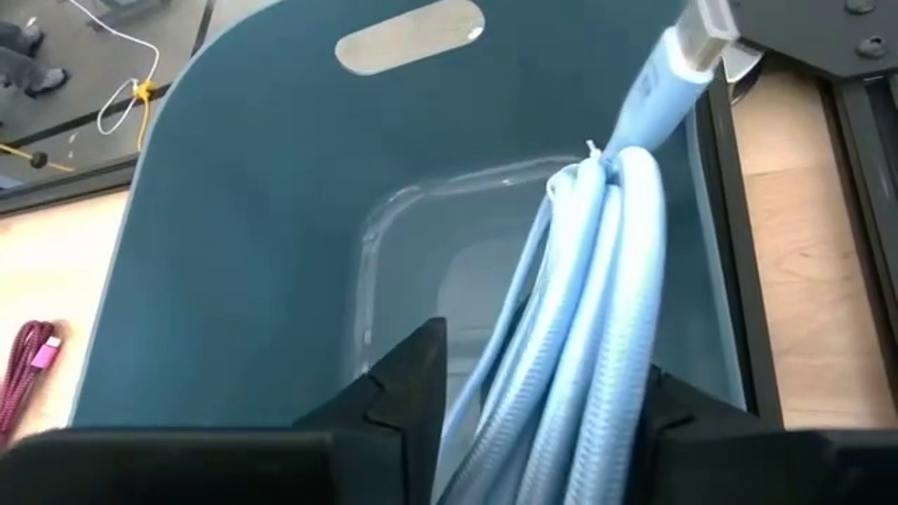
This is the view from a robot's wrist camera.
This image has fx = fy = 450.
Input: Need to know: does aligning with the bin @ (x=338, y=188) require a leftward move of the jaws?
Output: Yes
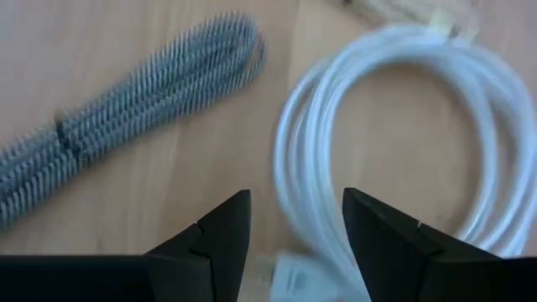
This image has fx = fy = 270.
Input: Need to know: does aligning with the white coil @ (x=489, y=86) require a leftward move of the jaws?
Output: No
